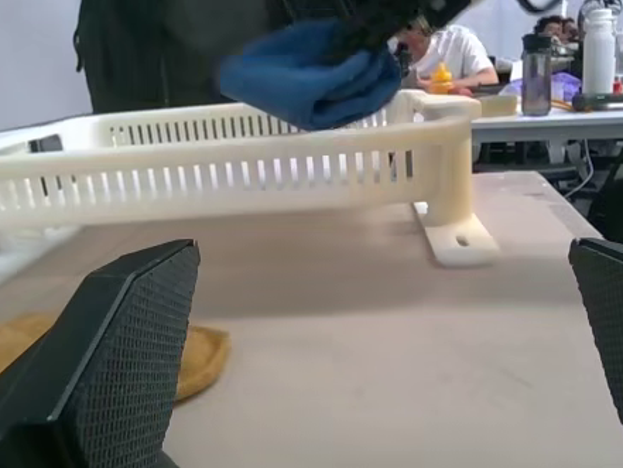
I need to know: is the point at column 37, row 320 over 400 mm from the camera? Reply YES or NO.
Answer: NO
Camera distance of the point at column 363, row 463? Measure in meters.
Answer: 0.194 m
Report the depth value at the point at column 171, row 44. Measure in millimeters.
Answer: 857 mm
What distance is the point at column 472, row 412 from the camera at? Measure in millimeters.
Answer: 213 mm
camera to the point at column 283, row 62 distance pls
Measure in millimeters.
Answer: 331 mm
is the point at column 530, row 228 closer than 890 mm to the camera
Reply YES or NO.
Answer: YES
